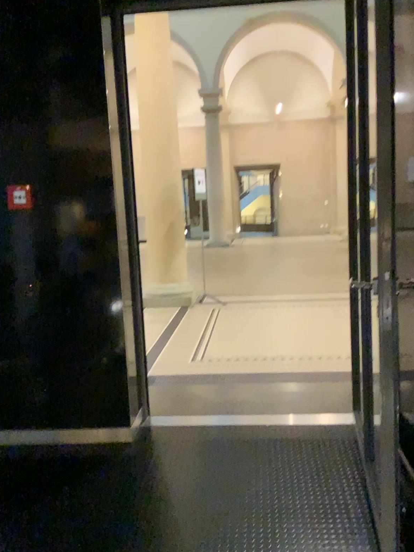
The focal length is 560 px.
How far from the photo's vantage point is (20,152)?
3.13m

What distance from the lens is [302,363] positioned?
4516mm

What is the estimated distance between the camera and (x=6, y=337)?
3339 mm

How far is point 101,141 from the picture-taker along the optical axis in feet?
10.3

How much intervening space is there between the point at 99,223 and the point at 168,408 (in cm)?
143

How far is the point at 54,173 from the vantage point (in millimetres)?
3147

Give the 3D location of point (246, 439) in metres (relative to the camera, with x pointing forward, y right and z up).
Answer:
(3.27, 0.23, -0.95)

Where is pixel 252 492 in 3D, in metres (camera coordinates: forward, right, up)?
(2.74, 0.22, -1.05)

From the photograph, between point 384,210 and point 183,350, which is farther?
point 183,350

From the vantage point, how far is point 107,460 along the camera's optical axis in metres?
3.13

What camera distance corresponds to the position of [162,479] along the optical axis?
2.90 m

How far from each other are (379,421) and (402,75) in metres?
1.62

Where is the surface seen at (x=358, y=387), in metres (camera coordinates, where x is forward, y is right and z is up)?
(3.31, 0.89, -0.65)

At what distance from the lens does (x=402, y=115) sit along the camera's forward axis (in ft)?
8.50

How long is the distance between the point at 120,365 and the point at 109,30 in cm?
188

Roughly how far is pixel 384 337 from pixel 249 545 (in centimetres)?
106

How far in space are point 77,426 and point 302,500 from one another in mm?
1430

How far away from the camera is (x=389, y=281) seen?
2.01 meters

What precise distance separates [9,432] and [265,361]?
2072 mm
